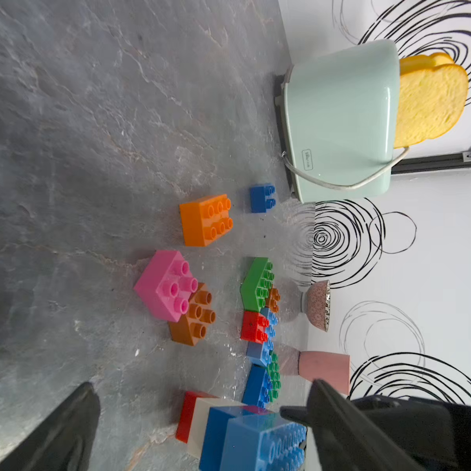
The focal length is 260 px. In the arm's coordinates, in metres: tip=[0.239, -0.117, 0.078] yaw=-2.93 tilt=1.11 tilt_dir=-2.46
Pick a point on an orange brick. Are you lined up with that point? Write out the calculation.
Orange brick: at (205, 221)
Where the gripper would land if lowered straight down: (76, 344)
Gap right in the image ~ 0.096 m
Gap up in the image ~ 0.057 m
Image right, in the arm's axes = (cos(yaw), sin(yaw)) = (cos(-2.93), sin(-2.93)) = (-0.978, -0.210)
Image up, in the arm's axes = (-sin(yaw), cos(yaw)) = (0.210, -0.978)
Move = gap right * image right + gap up * image up = 0.096 * (-0.978, -0.210) + 0.057 * (0.210, -0.978) = (-0.082, -0.076) m
Goal = tip + move = (0.239, -0.117) + (-0.082, -0.076) = (0.157, -0.193) m
Distance to move = sqrt((-0.082)**2 + (-0.076)**2) = 0.112 m
Lined up (within 0.02 m)? 0.112 >= 0.02, so no
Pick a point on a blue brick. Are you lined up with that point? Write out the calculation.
Blue brick: at (263, 203)
Where the gripper would land if lowered straight down: (76, 344)
Gap right in the image ~ 0.249 m
Gap up in the image ~ 0.078 m
Image right, in the arm's axes = (cos(yaw), sin(yaw)) = (cos(-2.93), sin(-2.93)) = (-0.978, -0.210)
Image up, in the arm's axes = (-sin(yaw), cos(yaw)) = (0.210, -0.978)
Move = gap right * image right + gap up * image up = 0.249 * (-0.978, -0.210) + 0.078 * (0.210, -0.978) = (-0.227, -0.129) m
Goal = tip + move = (0.239, -0.117) + (-0.227, -0.129) = (0.012, -0.246) m
Distance to move = sqrt((-0.227)**2 + (-0.129)**2) = 0.261 m
Lined up (within 0.02 m)? 0.261 >= 0.02, so no
